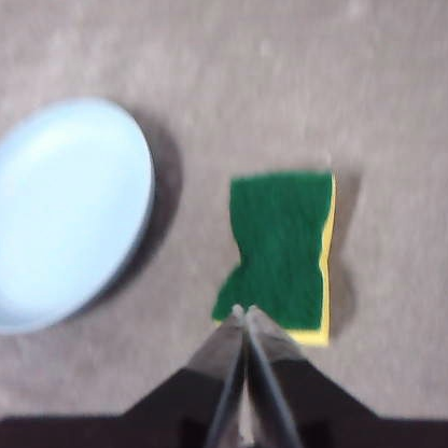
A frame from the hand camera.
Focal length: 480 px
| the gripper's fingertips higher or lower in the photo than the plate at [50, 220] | lower |
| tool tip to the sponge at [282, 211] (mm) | 161 |
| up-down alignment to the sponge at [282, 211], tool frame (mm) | 22 down |
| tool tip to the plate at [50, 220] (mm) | 326 |
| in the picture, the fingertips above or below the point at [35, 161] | below |
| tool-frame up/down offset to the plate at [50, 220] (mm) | 70 down |
